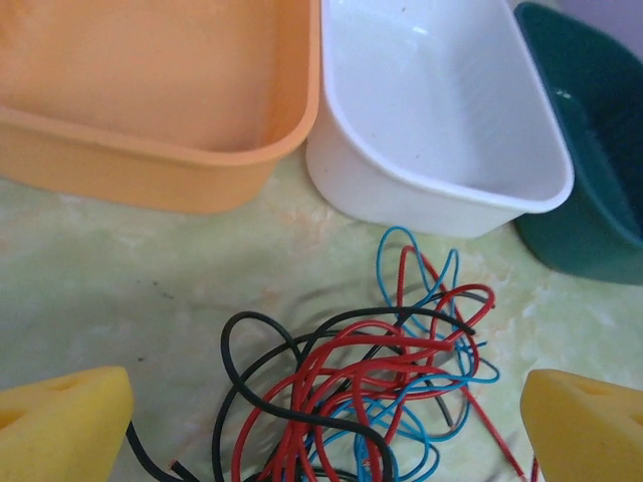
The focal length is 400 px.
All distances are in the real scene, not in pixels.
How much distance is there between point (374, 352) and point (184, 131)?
0.529 feet

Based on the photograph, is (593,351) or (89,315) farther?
(593,351)

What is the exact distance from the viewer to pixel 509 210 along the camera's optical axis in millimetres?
217

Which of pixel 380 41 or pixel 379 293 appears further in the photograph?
pixel 380 41

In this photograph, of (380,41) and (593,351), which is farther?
(380,41)

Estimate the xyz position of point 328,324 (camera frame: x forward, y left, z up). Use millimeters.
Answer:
(195, -3, -42)

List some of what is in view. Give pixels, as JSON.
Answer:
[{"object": "cables", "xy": [372, 386]}]

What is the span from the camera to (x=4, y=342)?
15.4 centimetres

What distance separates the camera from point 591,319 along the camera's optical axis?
281 millimetres

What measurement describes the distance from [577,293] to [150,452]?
0.292 meters

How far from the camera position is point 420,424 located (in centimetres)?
19.4

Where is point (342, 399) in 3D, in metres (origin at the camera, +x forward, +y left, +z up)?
(0.182, -0.009, -0.073)

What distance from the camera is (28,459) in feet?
0.202

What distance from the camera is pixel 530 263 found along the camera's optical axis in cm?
28.5

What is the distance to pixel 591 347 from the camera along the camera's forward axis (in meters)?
0.269

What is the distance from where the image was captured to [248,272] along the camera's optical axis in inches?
8.05

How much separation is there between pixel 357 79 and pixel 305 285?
17.7 cm

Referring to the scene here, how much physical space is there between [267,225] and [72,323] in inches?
4.06
